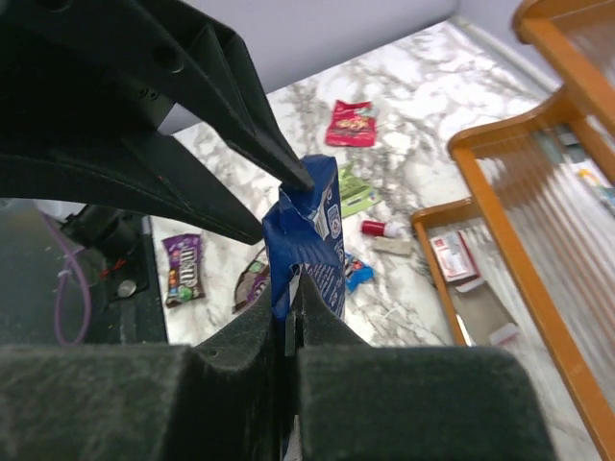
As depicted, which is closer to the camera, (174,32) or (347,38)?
(174,32)

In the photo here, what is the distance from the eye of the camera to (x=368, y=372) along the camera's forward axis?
1.31 inches

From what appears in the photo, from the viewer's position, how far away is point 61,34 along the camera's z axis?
9.7 centimetres

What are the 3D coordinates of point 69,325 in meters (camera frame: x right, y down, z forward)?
(-0.375, 0.145, 0.585)

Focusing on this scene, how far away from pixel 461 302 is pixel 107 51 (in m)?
0.465

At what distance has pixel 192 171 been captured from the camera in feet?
0.565

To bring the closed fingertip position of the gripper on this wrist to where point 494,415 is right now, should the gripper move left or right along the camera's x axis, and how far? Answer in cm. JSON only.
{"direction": "right", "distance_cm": 2.2}

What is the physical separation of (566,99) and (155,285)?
23.15 inches

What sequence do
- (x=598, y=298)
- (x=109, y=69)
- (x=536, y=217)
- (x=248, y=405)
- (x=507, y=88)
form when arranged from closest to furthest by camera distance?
(x=248, y=405) → (x=109, y=69) → (x=598, y=298) → (x=536, y=217) → (x=507, y=88)

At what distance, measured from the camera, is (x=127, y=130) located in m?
0.156

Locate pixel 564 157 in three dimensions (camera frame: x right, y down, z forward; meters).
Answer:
(0.262, -0.076, 0.383)

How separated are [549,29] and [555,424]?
1.258 feet

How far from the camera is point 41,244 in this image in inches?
27.29

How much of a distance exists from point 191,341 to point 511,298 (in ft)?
1.412

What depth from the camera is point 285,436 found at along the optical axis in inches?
3.11

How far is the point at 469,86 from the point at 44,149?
2.356 feet

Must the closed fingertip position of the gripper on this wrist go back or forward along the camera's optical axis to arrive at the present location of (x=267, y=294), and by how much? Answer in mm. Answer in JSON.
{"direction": "back", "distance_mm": 33}

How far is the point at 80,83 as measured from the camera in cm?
12.6

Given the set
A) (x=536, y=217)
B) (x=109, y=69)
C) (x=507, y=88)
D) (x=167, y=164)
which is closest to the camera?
(x=109, y=69)

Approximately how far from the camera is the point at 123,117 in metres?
0.155

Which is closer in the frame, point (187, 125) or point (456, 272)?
point (456, 272)

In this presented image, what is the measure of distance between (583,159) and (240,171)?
1.671ft

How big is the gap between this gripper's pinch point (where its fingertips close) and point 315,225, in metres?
0.023

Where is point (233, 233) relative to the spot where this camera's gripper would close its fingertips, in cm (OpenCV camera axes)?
(-2.7, -1.8, 2.0)

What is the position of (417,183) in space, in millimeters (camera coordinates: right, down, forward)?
(170, -76, 594)

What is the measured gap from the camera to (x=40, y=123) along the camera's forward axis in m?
0.126

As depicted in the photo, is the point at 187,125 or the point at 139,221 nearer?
the point at 139,221
